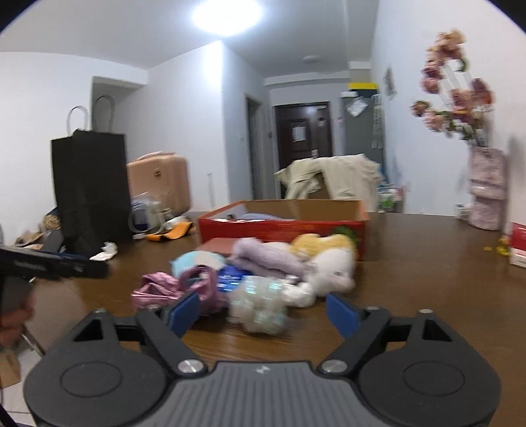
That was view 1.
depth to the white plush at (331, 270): 0.29 metres
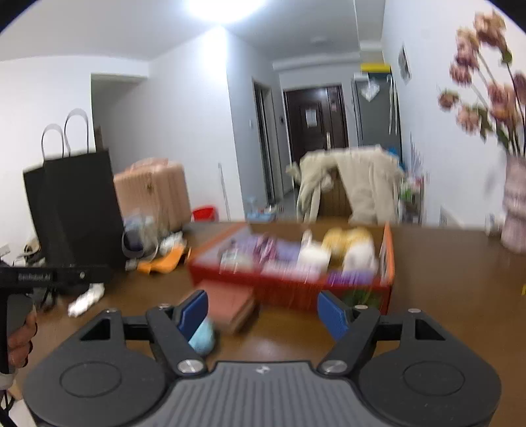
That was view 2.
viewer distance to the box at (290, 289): 0.33 metres
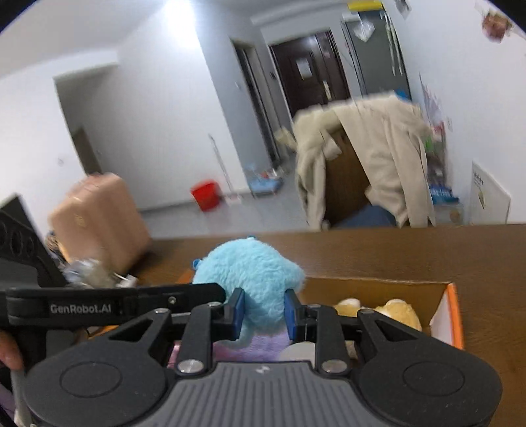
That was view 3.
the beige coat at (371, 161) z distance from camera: 0.78 metres
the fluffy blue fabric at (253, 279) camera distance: 0.14 metres
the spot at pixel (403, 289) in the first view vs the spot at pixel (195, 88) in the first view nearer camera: the spot at pixel (403, 289) in the first view
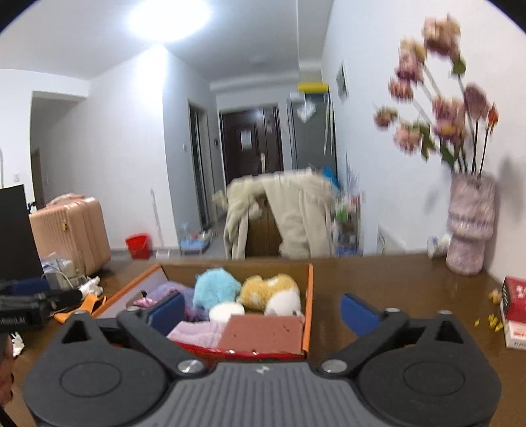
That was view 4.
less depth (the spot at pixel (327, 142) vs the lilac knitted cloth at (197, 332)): the lilac knitted cloth at (197, 332)
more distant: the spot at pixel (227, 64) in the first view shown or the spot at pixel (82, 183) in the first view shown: the spot at pixel (227, 64) in the first view shown
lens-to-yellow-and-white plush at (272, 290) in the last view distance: 0.40 metres
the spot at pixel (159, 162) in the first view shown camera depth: 0.76 metres
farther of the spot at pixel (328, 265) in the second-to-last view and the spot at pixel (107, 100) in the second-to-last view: the spot at pixel (107, 100) in the second-to-last view
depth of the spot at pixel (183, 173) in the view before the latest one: 2.98 metres
